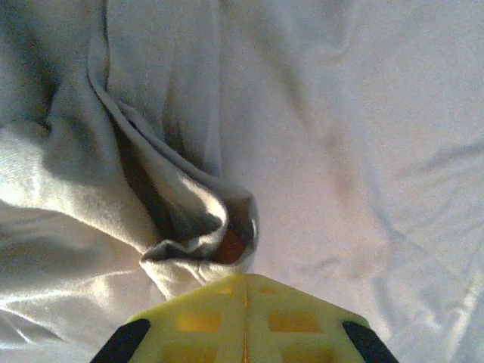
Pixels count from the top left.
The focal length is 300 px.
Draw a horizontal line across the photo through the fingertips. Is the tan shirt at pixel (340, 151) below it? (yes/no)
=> No
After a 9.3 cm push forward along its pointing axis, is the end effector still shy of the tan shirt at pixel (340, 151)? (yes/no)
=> No
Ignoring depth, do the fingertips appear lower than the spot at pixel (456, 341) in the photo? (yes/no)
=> No
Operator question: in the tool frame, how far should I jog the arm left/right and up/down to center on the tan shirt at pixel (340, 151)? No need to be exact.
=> Right: 0.04 m; up: 0.03 m
